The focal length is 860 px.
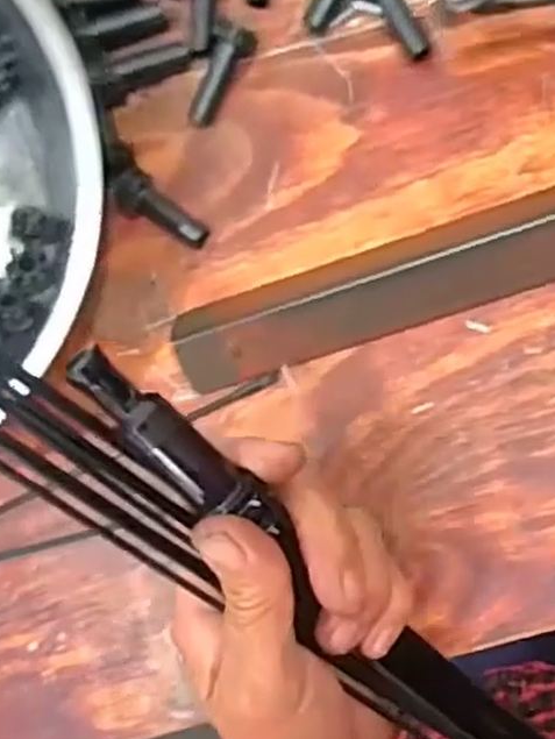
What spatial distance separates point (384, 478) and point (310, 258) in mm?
95

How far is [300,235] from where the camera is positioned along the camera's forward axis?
0.38m

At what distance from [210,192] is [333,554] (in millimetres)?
182

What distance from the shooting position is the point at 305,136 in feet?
1.27

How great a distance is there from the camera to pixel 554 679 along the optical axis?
50.3 cm

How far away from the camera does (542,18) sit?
36.3 cm

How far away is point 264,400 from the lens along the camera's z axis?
0.37m

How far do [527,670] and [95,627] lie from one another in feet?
0.90

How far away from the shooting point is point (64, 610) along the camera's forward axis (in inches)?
15.31

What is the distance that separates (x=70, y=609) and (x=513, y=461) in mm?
206

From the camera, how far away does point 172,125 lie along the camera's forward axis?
0.41m

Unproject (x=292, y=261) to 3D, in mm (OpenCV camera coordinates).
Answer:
(8, -41, 379)

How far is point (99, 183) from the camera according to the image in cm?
35.4

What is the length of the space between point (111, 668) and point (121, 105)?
0.24 meters

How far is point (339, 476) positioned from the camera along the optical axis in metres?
0.36

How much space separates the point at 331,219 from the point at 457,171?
0.179ft

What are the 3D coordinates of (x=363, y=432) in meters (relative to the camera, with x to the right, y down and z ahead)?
(0.036, 0.027, 0.362)

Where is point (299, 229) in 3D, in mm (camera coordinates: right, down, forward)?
(11, -54, 381)
